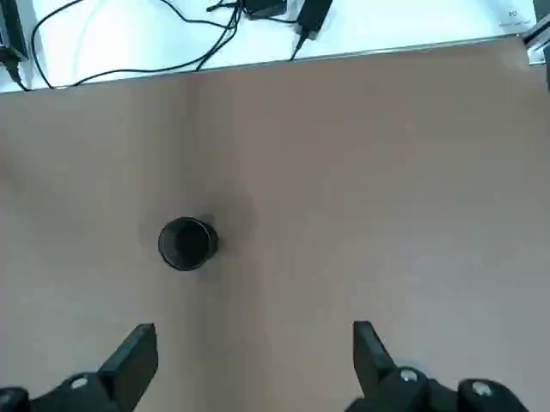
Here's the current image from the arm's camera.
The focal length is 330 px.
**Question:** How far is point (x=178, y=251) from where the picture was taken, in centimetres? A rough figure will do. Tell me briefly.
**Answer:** From the viewpoint of this photo, point (x=178, y=251) is 62 centimetres away.

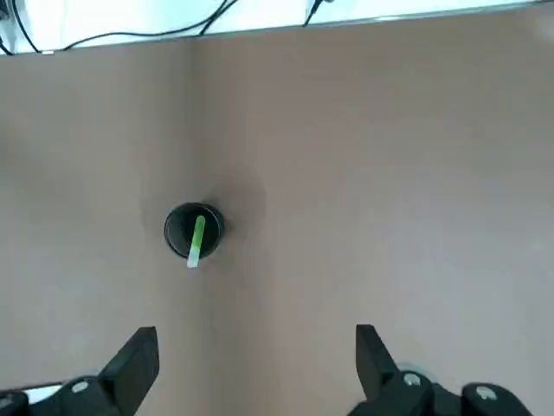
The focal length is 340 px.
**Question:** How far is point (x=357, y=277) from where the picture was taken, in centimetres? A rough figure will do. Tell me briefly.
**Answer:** From the viewpoint of this photo, point (x=357, y=277) is 63 centimetres away.

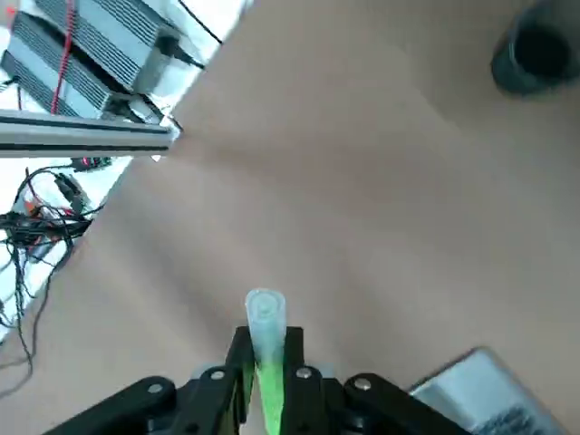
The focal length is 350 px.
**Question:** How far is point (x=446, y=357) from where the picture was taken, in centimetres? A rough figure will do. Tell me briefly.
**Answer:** From the viewpoint of this photo, point (x=446, y=357) is 53 centimetres away.

